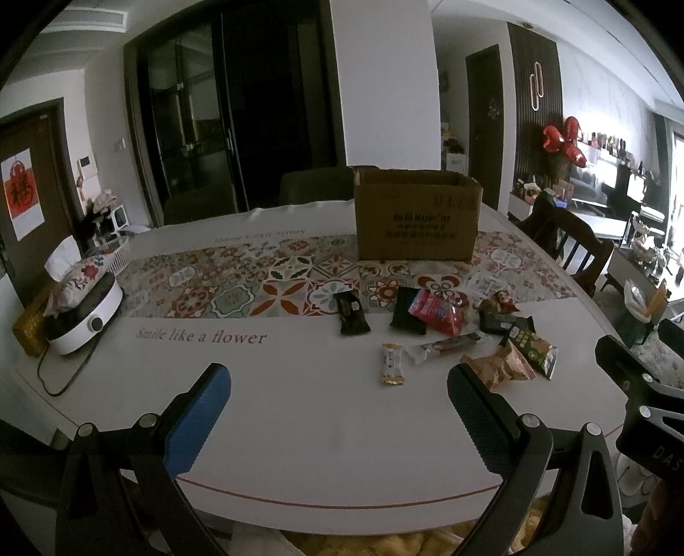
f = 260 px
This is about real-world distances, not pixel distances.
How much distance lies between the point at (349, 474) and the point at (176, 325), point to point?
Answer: 36.9 cm
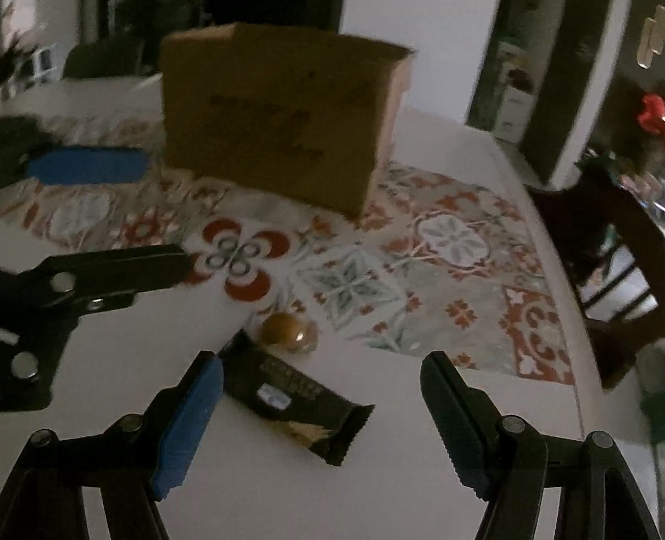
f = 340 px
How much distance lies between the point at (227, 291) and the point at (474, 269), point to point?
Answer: 21.2 cm
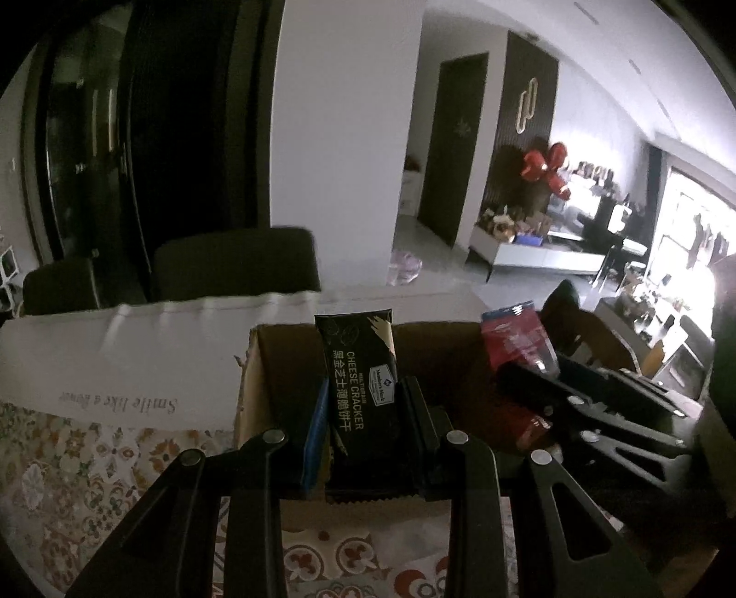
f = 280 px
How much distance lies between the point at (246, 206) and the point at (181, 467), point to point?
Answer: 138.2 cm
